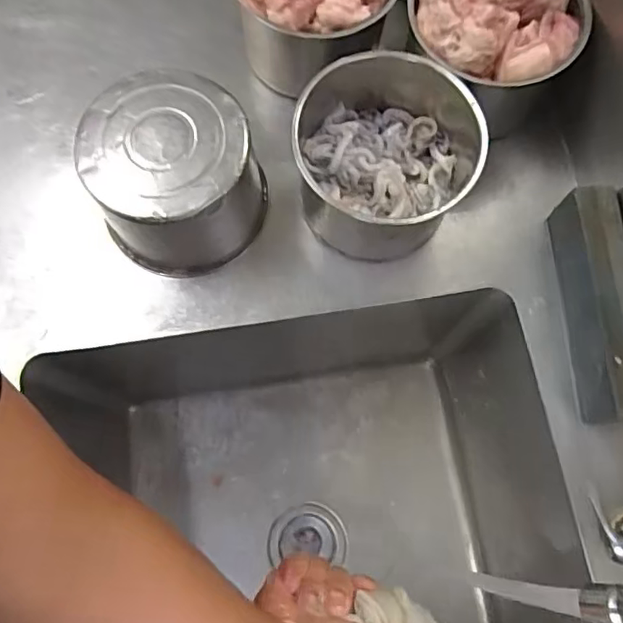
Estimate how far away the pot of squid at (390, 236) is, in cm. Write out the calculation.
Edges: (387, 50), (387, 261)
True span ≈ 21.1 cm
Apparent span = 261 - 50 = 211 px
Focal length ≈ 570 px
Depth = focal length * true span / apparent span = 570 * 21.1 / 211 = 57.0 cm
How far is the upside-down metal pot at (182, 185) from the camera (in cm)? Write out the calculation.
Edges: (171, 69), (171, 277)
True span ≈ 20.7 cm
Apparent span = 277 - 69 = 208 px
Depth = focal length * true span / apparent span = 570 * 20.7 / 208 = 56.7 cm
